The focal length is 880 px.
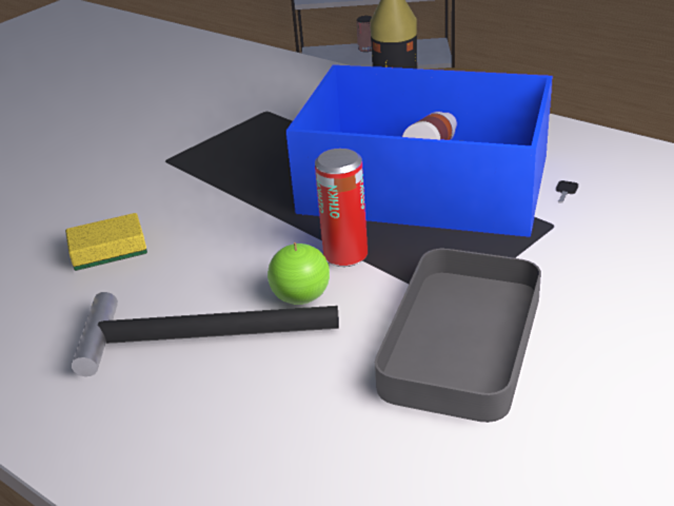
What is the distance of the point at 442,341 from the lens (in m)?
0.92

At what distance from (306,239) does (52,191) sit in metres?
0.40

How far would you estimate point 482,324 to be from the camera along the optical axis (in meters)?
0.94

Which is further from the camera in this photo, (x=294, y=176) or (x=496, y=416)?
(x=294, y=176)

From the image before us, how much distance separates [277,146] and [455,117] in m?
0.27

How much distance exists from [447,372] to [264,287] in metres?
0.25

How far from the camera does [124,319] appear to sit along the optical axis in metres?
0.95

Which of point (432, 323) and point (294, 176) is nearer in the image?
point (432, 323)

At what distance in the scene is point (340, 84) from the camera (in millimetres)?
1243

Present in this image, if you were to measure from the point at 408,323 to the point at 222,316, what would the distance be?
0.20m

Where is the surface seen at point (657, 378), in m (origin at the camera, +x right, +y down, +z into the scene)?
(0.311, 0.122, 0.858)

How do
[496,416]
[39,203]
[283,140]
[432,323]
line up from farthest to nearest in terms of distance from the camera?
[283,140] > [39,203] > [432,323] > [496,416]

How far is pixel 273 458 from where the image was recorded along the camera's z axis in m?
0.81

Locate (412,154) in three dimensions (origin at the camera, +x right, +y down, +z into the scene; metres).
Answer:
(0.089, -0.117, 1.049)

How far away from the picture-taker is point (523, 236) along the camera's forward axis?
1.07 meters

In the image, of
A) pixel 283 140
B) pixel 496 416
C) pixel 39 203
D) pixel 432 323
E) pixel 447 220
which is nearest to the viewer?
pixel 496 416

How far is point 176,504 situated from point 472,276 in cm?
42.2

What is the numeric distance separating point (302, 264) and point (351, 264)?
9.9 cm

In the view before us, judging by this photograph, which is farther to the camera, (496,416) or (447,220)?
(447,220)

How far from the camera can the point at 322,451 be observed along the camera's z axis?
81.3cm

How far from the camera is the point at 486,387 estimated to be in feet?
2.82

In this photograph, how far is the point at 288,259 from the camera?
95.9cm

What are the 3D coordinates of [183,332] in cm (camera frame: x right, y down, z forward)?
(-16.3, 8.5, 94.3)
